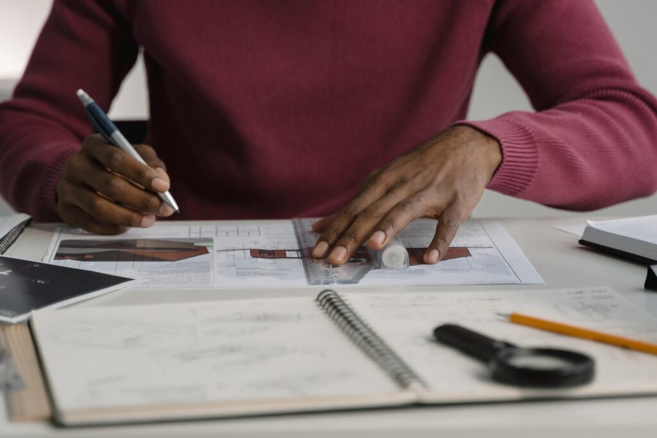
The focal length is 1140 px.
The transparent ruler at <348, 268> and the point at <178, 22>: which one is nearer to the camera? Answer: the transparent ruler at <348, 268>
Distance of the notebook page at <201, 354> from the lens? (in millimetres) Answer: 725 mm
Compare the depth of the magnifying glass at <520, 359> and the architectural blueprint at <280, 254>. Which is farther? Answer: the architectural blueprint
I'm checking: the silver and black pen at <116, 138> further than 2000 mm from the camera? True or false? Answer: false
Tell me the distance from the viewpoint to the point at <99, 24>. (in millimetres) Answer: 1309 mm
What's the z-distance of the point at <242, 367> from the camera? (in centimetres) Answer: 70.9 cm
